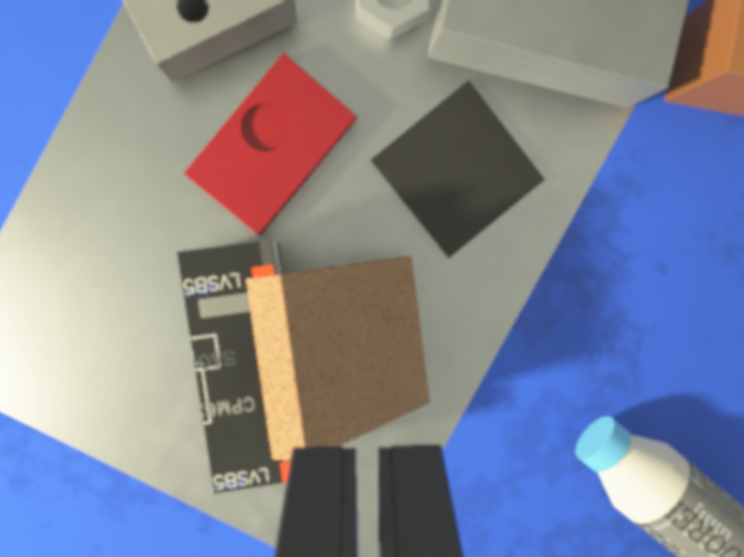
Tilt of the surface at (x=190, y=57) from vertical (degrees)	1
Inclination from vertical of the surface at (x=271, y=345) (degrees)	49
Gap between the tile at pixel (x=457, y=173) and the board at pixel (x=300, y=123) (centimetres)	2.1
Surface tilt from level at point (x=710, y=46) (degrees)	90
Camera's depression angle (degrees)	86
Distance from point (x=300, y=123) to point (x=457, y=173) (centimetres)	9.4
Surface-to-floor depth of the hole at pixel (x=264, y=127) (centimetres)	0.4
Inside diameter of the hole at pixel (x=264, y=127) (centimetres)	2.6
